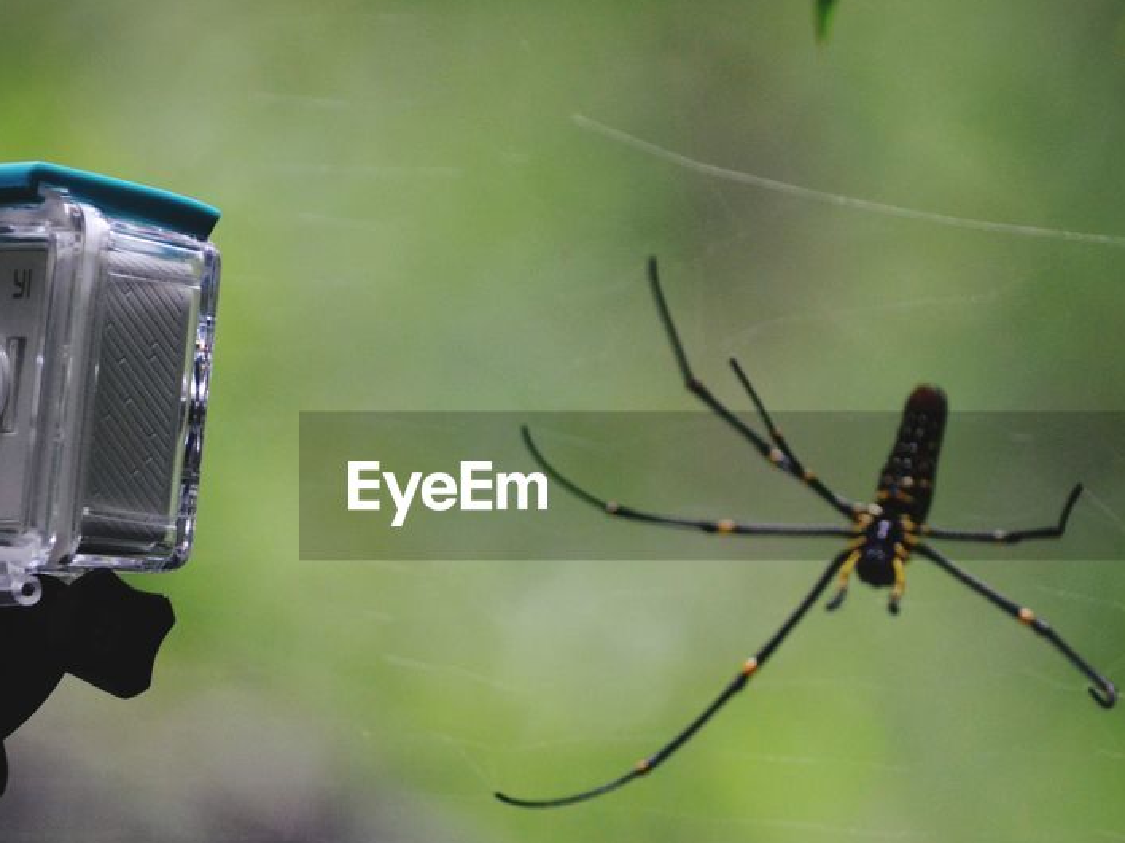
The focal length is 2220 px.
Q1. Before the grasp: does the spider fit within a 9.5 inches grip aperture? Yes or no?
A1. Yes

Q2. Taking depth into account, what's the distance between the spider @ (864, 533) and the teal camera case lid @ (27, 190)?
A2. Approximately 7.0 inches

Q3. camera to the teal camera case lid distance pls
A3. Approximately 13.7 inches

